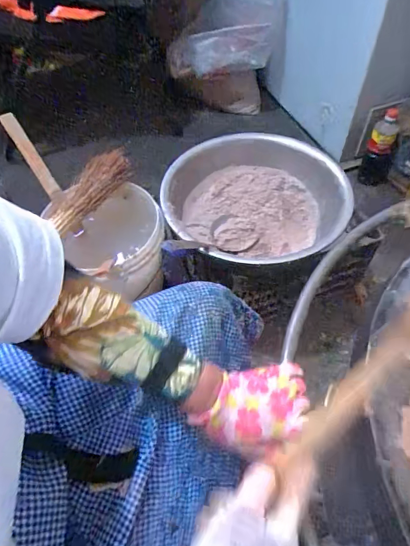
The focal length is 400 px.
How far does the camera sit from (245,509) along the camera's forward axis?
1.069 feet

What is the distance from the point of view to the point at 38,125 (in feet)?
5.70

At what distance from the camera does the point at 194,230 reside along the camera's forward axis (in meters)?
0.92

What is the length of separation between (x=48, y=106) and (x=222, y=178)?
115.7 cm

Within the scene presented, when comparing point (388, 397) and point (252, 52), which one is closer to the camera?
point (388, 397)

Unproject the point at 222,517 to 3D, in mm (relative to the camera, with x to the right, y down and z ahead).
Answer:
(15, 198, 322)

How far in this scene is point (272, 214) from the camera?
3.096ft

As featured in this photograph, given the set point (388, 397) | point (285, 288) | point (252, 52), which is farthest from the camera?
point (252, 52)

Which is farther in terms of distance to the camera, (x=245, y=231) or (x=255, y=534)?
(x=245, y=231)

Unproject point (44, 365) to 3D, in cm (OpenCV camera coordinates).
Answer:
(-16.3, 9.4, 40.2)

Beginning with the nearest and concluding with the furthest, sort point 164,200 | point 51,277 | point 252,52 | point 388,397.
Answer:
point 51,277 → point 388,397 → point 164,200 → point 252,52

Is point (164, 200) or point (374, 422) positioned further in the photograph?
point (164, 200)

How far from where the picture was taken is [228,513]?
324mm

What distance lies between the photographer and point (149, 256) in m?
0.79

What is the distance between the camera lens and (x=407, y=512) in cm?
37.1

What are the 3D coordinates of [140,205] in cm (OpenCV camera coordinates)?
(-15.4, -16.0, 94.0)

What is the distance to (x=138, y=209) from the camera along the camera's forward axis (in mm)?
942

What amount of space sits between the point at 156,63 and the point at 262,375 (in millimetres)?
1573

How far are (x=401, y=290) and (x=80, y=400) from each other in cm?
41.4

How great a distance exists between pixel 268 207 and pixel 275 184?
8.2 cm

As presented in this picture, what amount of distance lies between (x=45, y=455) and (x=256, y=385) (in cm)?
23.2

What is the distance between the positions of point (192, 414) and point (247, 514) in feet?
0.43

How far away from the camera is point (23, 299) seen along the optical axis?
1.066ft
